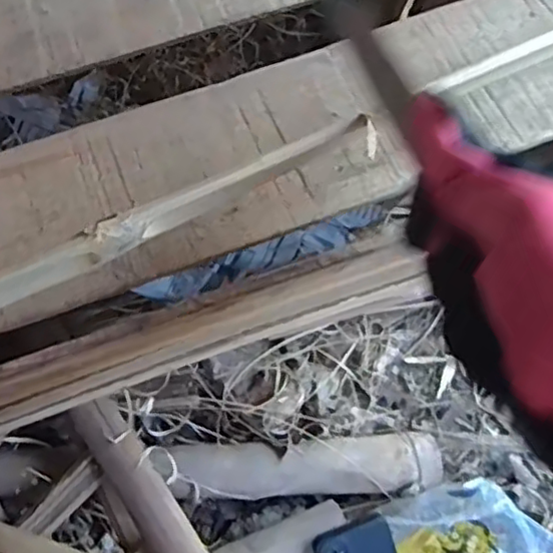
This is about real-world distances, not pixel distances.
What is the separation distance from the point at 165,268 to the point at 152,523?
1.279 ft

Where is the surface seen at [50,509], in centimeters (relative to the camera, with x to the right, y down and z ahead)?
(-22.0, 21.6, 60.4)

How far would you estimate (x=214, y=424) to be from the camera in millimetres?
714

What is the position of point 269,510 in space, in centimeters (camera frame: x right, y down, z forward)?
(-1.8, 24.0, 72.3)

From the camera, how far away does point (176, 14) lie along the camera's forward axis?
0.330 metres

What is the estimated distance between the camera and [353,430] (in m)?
0.728

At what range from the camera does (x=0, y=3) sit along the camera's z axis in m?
0.317

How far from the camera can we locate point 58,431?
675 millimetres

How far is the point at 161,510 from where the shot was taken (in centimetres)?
61.3

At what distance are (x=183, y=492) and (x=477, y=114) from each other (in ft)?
1.584

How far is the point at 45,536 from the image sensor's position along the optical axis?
0.595 meters

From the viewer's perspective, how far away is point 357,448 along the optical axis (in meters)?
0.708

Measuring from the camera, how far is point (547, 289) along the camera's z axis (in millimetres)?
226

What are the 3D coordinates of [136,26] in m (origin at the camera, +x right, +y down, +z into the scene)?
(-0.079, -0.142, 0.325)
